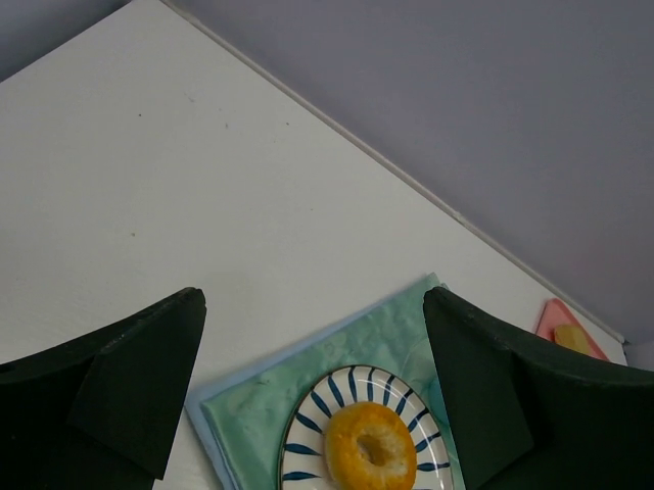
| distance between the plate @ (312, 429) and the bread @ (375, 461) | 0.065 m |
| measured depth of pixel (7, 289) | 0.295 m |
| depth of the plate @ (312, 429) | 0.367 m |
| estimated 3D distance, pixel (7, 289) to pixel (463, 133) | 0.598 m |
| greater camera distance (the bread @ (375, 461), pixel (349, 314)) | pixel (349, 314) |
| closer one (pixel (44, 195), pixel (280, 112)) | pixel (44, 195) |
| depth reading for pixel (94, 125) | 0.401 m |
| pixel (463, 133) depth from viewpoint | 0.626 m |
